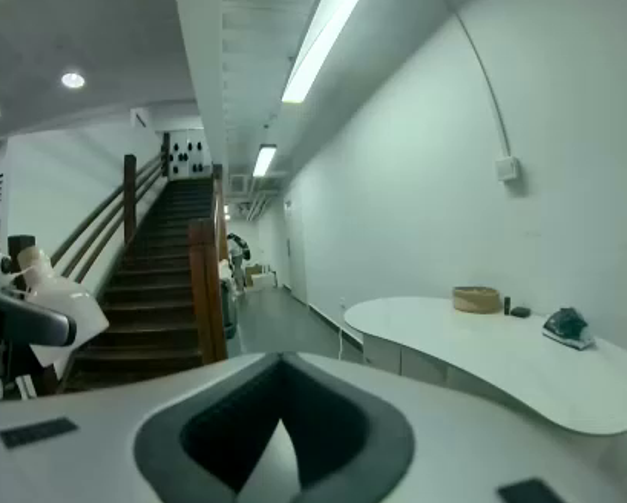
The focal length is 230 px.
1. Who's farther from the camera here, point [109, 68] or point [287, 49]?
Point [109, 68]
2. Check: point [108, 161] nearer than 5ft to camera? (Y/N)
N
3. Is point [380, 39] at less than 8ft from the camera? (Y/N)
Y
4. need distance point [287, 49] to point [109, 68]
9.6ft
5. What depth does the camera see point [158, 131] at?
13.3ft
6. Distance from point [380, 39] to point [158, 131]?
16.3ft
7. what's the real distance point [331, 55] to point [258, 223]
13.7ft
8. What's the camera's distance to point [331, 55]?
5.2ft
